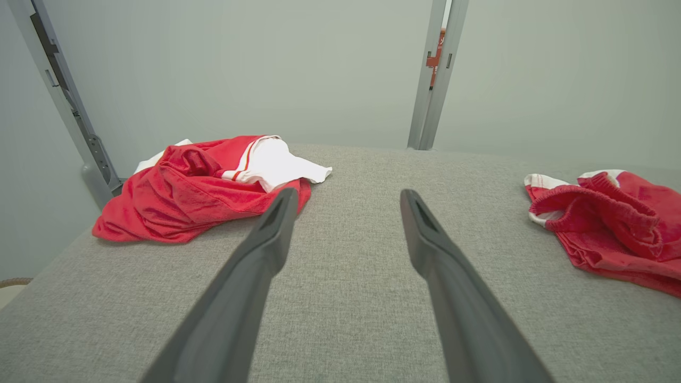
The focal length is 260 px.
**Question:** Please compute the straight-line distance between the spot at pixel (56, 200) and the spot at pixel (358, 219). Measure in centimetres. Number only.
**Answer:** 68.3

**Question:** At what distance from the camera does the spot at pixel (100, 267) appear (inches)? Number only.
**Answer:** 9.0

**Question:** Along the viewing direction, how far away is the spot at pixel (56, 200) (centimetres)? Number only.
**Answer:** 53.1

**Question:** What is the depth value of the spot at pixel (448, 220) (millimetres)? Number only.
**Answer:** 283

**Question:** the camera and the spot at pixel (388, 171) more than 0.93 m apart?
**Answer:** nope

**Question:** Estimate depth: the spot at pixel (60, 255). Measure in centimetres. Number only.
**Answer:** 25.6

